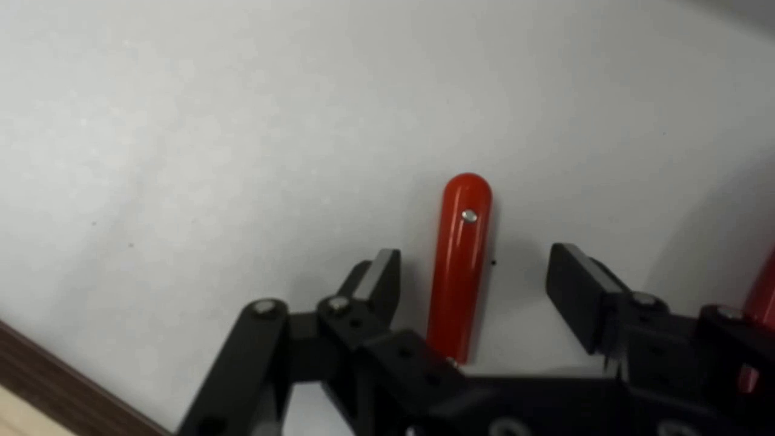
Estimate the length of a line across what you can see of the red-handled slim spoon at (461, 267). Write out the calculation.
Actual span ≈ 1.6 cm
Edge pixels: (435, 264), (481, 270)
Span in pixels = √((481 - 435)² + (270 - 264)²) = 46 px
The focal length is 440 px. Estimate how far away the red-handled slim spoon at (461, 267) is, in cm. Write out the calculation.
Depth = focal length · actual span / span in pixels = 440 · 1.6 / 46 = 15.3 cm
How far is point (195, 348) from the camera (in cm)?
15.9
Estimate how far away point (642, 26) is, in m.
0.18
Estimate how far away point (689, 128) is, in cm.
17.9
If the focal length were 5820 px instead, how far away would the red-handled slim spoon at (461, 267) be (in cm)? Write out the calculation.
Depth = focal length · actual span / span in pixels = 5820 · 1.6 / 46 = 202.4 cm
